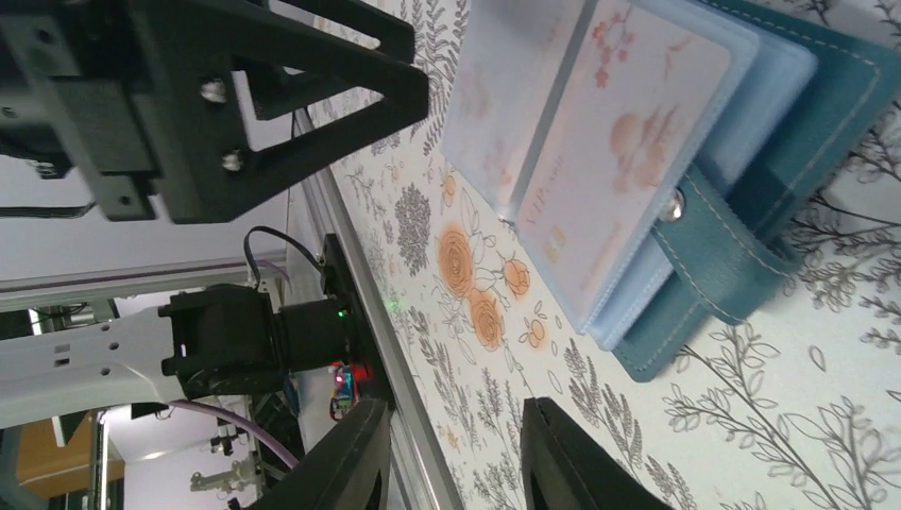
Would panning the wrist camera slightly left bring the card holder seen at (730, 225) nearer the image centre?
no
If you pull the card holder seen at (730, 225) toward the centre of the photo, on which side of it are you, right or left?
left
